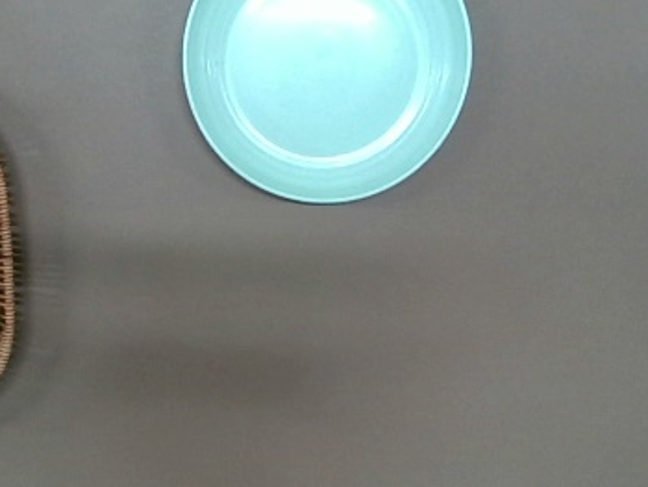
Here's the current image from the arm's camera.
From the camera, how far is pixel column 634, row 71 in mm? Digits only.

546

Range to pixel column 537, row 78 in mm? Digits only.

538

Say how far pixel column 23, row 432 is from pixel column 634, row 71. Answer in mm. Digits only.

535

